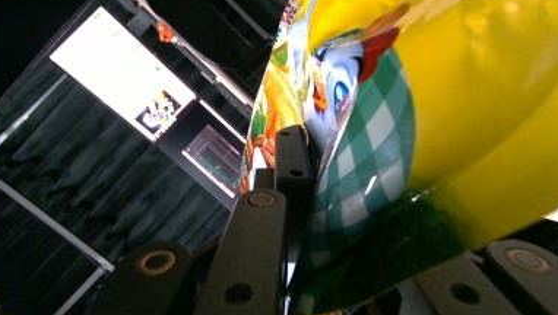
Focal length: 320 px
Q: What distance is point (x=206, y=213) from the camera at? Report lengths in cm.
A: Maybe 222.0 centimeters.
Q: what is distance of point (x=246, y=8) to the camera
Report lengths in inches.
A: It's 54.8 inches away.
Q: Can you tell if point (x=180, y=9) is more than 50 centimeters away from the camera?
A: yep
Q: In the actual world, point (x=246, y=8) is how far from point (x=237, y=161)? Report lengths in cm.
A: approx 81.4 centimeters
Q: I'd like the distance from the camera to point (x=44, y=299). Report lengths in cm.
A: Roughly 213.7 centimeters from the viewpoint.
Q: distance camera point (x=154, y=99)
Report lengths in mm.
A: 1740 millimeters from the camera.
